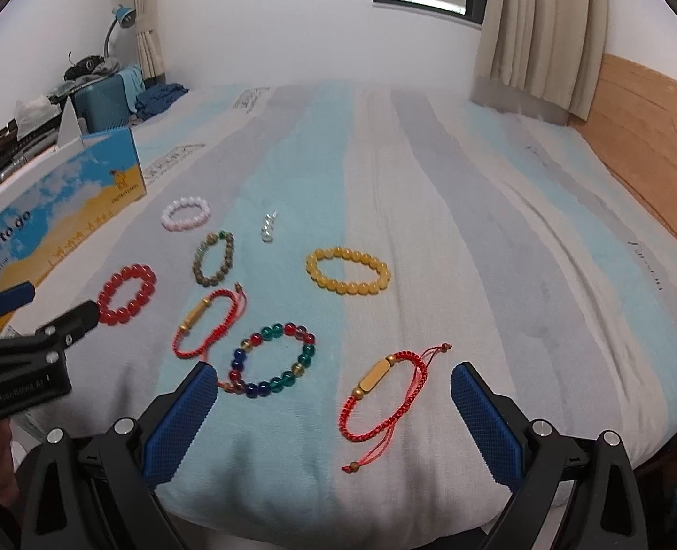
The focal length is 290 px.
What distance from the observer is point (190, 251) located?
0.283 metres

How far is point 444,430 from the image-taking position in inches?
6.52

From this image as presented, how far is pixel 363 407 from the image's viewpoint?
0.178m

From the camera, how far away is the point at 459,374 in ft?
0.334

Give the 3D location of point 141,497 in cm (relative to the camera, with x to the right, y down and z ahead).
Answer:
(-4.2, 4.6, 3.6)

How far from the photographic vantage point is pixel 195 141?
603 millimetres

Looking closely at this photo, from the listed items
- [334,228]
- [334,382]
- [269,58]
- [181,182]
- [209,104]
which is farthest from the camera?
[269,58]

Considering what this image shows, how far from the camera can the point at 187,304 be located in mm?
234

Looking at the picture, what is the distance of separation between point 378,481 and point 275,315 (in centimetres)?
15.1

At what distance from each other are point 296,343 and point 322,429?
0.072 metres

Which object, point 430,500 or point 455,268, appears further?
point 455,268

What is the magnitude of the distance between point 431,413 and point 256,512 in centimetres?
13.4

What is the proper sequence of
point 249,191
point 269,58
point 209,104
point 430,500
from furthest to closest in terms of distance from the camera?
point 269,58 > point 209,104 > point 249,191 > point 430,500

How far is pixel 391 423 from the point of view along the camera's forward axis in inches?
6.61

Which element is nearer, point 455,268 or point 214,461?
point 214,461

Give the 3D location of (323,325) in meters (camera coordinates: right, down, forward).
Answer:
(-0.012, 0.040, 0.229)

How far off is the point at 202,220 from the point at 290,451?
0.904 ft

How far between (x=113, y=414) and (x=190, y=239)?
0.679 feet

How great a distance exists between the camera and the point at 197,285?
250 millimetres

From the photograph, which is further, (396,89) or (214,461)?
(396,89)

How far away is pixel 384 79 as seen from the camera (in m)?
1.017

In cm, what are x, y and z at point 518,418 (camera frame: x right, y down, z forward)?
(5.4, 4.2, 6.6)

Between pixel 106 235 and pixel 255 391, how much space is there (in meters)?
0.314
